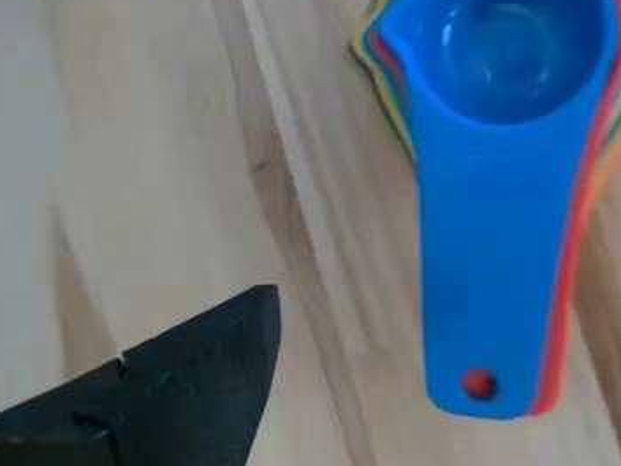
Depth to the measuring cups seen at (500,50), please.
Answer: 6 inches.
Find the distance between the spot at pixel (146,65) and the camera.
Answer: 10 inches.
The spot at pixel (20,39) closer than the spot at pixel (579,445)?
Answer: Nope.
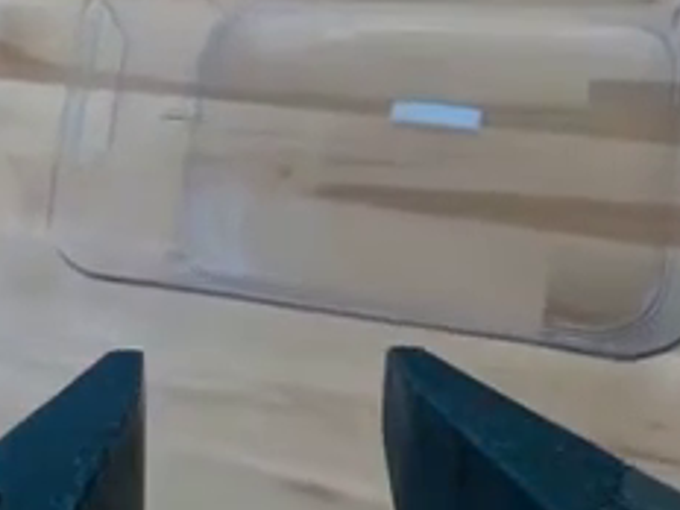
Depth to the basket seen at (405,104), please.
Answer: 18 inches.
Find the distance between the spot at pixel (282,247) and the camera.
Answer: 19 inches.
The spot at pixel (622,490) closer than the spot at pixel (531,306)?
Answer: Yep.
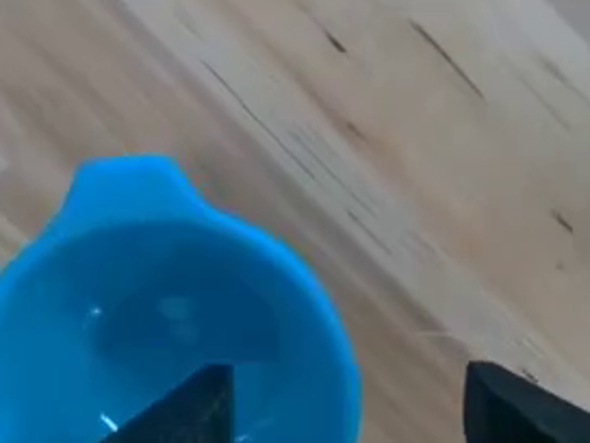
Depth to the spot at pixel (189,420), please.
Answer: 3 inches.
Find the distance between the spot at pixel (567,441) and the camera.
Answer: 3 inches.
